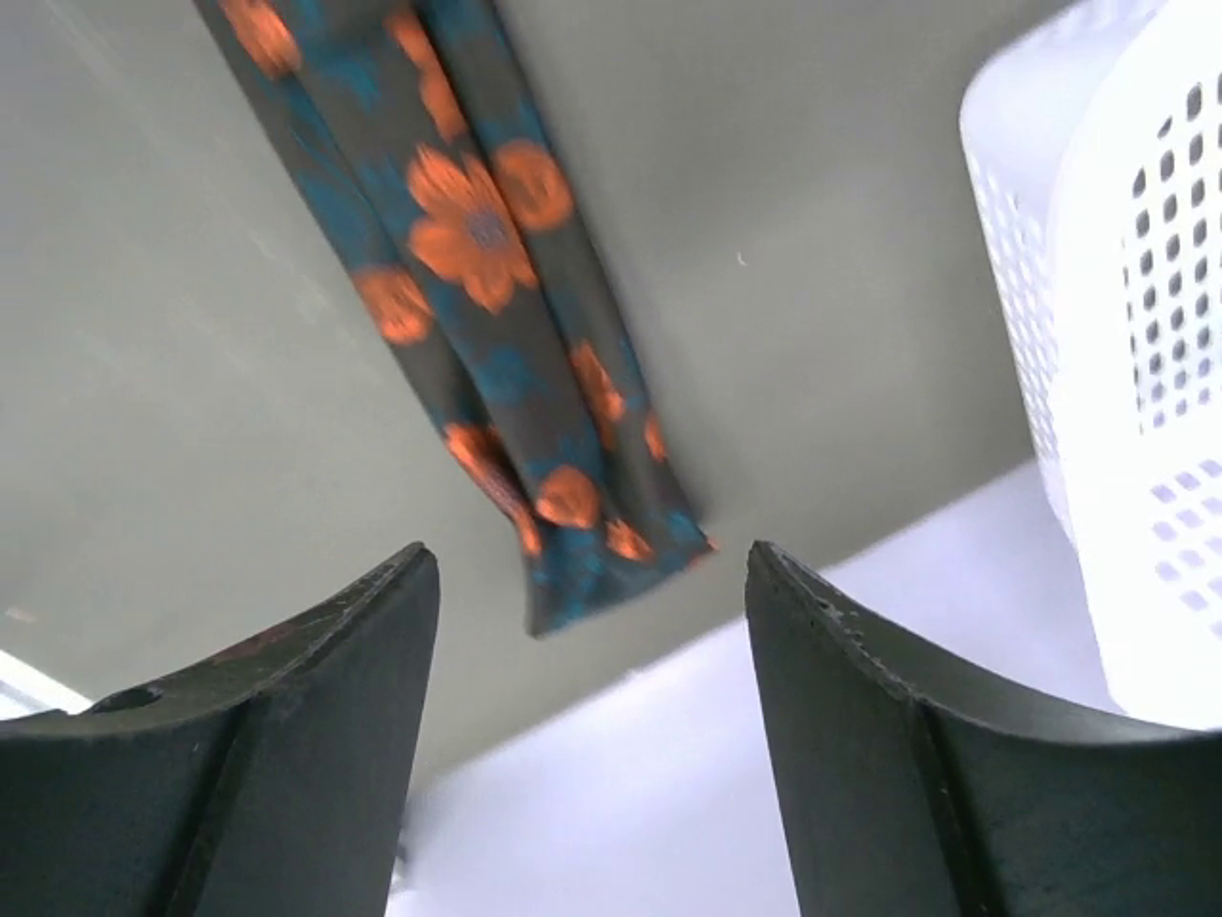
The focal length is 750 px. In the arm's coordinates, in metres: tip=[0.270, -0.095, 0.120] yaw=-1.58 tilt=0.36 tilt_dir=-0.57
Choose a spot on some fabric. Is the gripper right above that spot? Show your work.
Fabric: at (396, 109)
Where the gripper would land: (533, 366)
Error right in the picture ≈ -0.031 m
Error up in the picture ≈ 0.071 m
Picture right, in the arm's axes = (cos(yaw), sin(yaw)) = (cos(-1.58), sin(-1.58)) = (-0.009, -1.000)
Picture up, in the arm's axes = (-sin(yaw), cos(yaw)) = (1.000, -0.009)
Move = error right · picture right + error up · picture up = -0.031 · (-0.009, -1.000) + 0.071 · (1.000, -0.009) = (0.071, 0.030) m
Goal = tip + move = (0.270, -0.095) + (0.071, 0.030) = (0.341, -0.065) m
Length of the move = √(0.071² + 0.030²) = 0.077 m
Lined up (within 0.02 m)? 0.077 ≥ 0.02, so no
